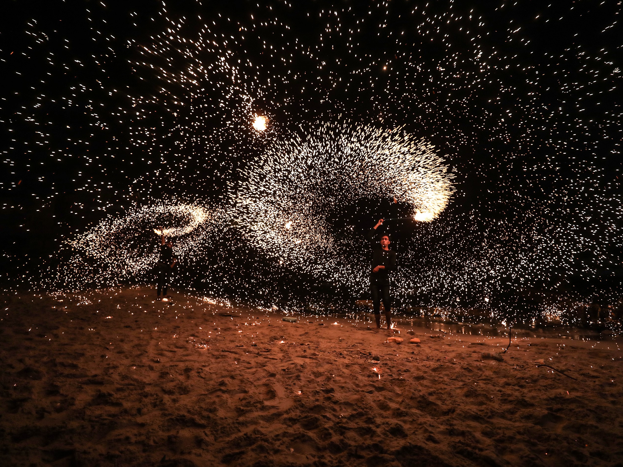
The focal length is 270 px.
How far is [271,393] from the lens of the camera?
3.10 meters

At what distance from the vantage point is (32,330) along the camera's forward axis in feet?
16.4

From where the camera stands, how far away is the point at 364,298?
15638 millimetres

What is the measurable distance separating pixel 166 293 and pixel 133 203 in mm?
10914

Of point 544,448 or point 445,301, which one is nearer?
point 544,448

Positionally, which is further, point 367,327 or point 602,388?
point 367,327

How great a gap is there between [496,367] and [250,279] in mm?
19276

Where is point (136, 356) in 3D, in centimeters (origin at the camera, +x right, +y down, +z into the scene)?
(-260, 184, 415)

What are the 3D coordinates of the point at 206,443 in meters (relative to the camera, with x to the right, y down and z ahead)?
(-0.84, 1.70, 2.22)

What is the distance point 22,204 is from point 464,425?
21.9 m

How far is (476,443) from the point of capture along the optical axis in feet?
7.10

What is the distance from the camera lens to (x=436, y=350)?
4.76 m

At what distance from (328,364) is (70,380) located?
3134 millimetres

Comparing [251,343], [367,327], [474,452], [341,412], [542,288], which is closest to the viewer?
[474,452]

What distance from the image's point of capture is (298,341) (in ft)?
17.8

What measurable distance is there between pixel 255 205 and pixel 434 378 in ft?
77.4

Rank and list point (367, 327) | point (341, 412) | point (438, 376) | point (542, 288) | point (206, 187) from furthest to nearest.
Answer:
point (206, 187), point (542, 288), point (367, 327), point (438, 376), point (341, 412)

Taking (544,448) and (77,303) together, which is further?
(77,303)

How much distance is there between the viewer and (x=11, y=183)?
1473cm

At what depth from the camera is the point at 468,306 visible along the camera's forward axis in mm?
13433

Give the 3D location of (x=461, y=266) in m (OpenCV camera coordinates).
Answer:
(13.96, 3.04, 24.48)

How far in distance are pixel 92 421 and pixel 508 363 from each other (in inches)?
203

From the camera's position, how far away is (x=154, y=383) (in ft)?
10.7
